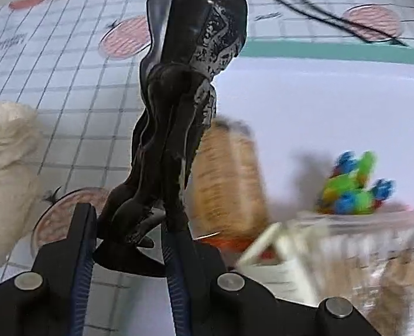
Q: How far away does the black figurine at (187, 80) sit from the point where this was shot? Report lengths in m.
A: 0.106 meters
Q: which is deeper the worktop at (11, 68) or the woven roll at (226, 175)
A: the worktop
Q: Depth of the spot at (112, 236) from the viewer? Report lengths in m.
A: 0.113 meters
